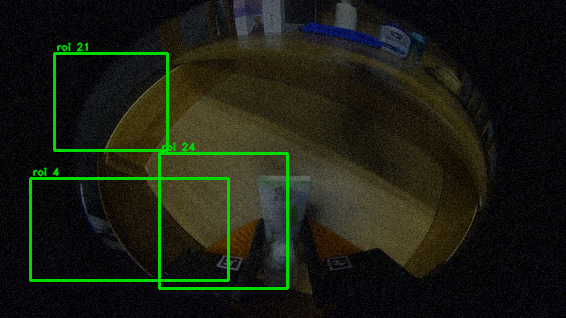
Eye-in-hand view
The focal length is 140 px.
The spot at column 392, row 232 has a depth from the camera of 12 centimeters.
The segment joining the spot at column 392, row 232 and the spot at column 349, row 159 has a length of 12 centimeters.
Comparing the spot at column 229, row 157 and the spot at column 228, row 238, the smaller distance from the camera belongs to the spot at column 228, row 238.
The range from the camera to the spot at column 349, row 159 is 16 centimeters.
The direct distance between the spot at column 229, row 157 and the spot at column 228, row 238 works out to 11 centimeters.
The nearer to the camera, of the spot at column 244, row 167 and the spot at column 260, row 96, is the spot at column 244, row 167.
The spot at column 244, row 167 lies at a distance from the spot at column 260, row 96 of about 13 centimeters.
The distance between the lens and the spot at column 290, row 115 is 19 centimeters.
